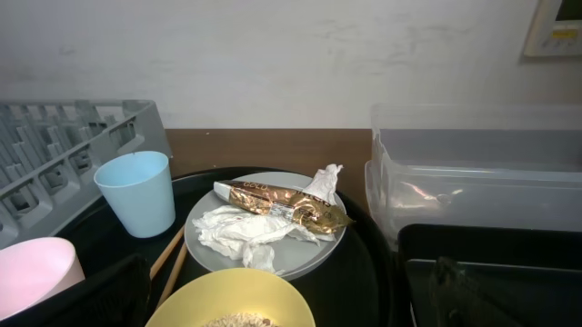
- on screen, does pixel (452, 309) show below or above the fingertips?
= below
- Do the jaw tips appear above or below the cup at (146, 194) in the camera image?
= below
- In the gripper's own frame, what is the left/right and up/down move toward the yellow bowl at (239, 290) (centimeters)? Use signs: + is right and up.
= -4.2, -13.3
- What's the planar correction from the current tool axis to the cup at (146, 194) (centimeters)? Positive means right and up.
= -15.4, -9.2
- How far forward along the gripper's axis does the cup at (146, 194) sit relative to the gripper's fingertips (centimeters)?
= 20.1
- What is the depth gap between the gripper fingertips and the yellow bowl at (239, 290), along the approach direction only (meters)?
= 0.112
